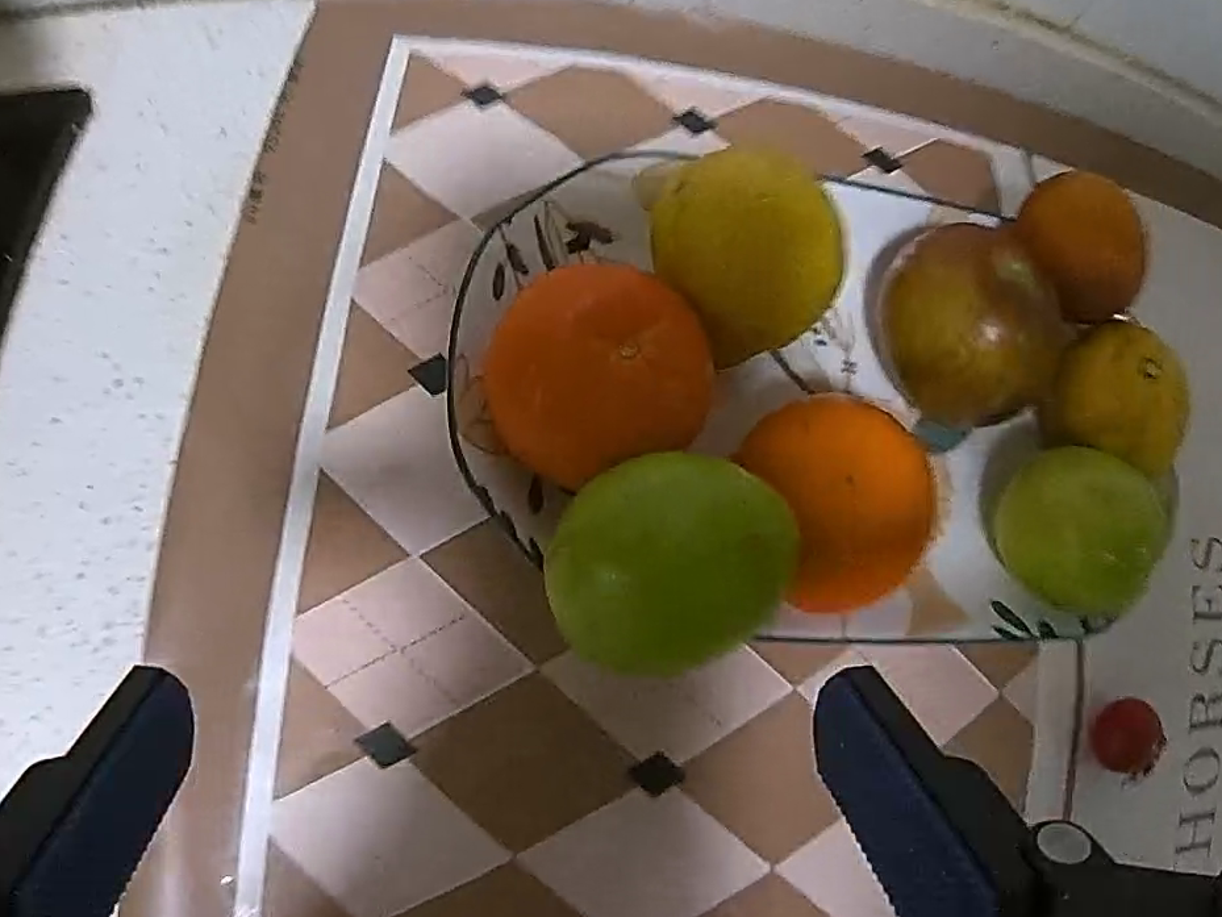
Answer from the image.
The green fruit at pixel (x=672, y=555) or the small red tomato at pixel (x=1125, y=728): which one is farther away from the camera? The small red tomato.
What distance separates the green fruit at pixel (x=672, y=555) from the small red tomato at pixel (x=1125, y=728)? 20.4 centimetres.
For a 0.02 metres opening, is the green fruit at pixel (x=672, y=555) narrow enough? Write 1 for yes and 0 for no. 0
